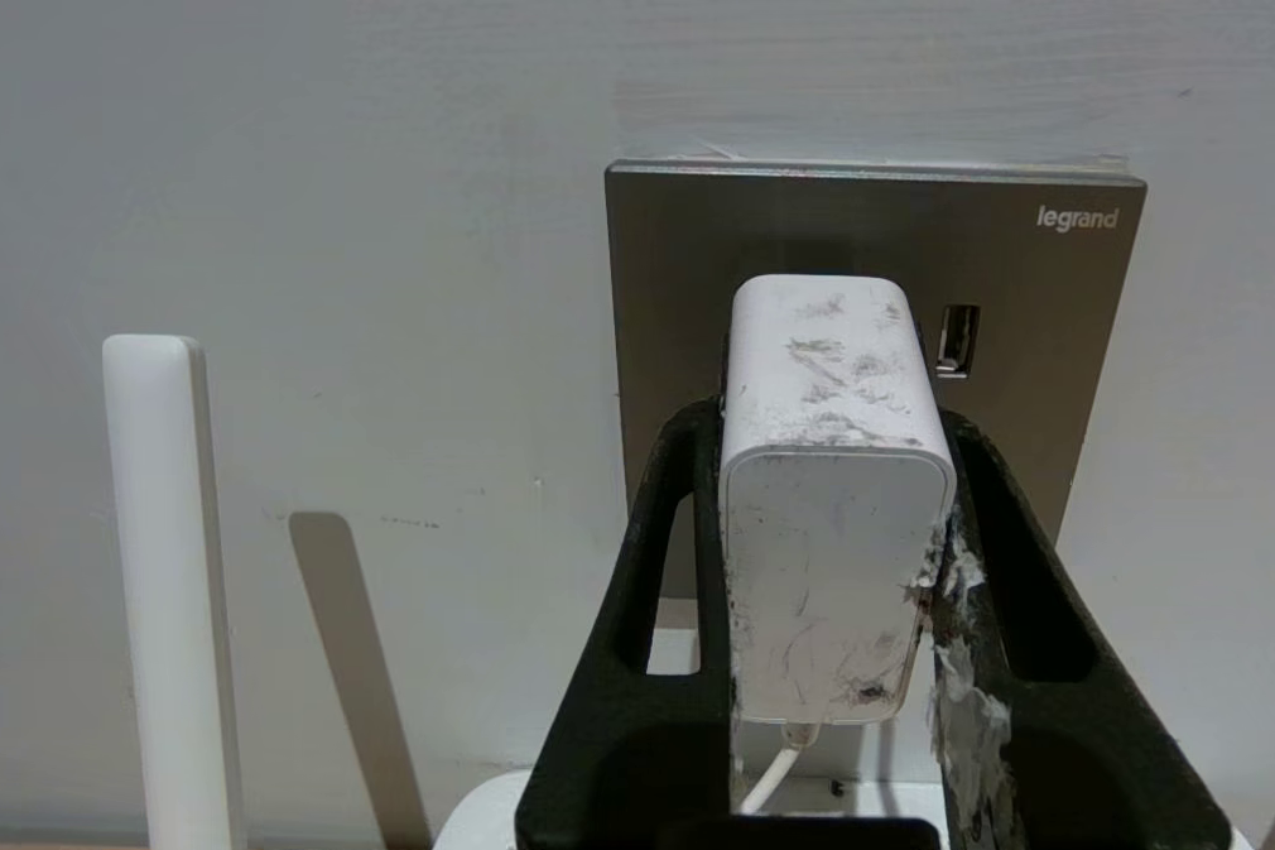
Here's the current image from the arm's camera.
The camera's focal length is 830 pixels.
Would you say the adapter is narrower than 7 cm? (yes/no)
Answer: yes
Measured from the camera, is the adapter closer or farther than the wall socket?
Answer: closer
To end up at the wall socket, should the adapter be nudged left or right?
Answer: right
